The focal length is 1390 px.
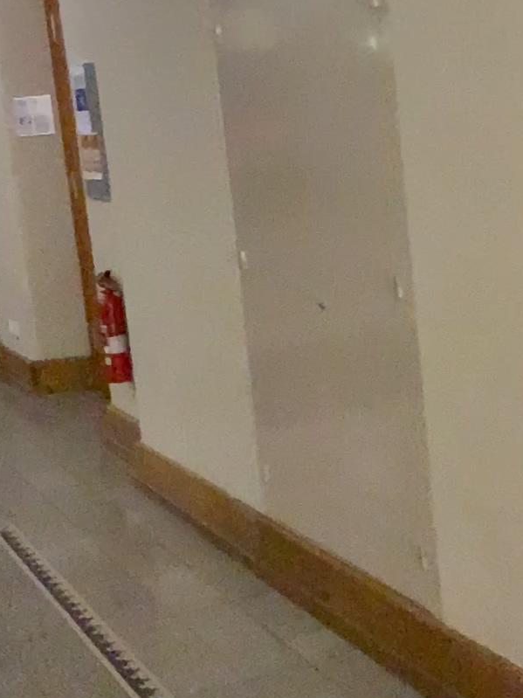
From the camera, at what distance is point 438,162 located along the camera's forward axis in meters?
3.19

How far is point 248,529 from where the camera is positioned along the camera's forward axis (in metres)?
4.74

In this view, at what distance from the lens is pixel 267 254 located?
14.0 feet

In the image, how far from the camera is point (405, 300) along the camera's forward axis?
136 inches

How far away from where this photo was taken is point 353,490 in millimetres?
3937

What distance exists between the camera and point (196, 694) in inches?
150
